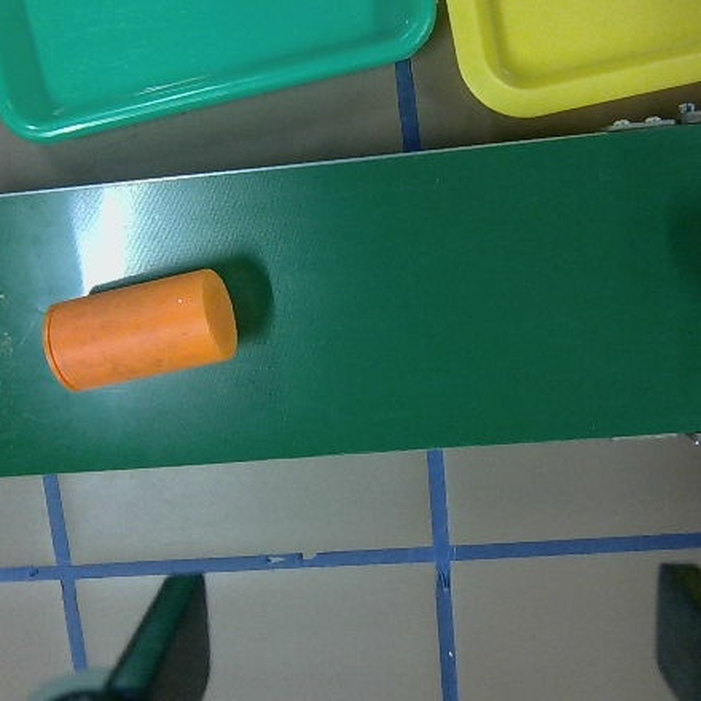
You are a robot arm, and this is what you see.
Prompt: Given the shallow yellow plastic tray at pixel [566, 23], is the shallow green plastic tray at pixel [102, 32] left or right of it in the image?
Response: left

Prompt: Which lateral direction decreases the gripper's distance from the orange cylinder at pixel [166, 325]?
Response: left

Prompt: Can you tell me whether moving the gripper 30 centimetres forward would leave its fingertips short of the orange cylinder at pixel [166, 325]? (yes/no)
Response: No

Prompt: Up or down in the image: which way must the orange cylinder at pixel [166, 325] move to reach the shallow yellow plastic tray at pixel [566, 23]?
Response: up

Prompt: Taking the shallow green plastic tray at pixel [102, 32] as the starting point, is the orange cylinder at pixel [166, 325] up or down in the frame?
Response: down

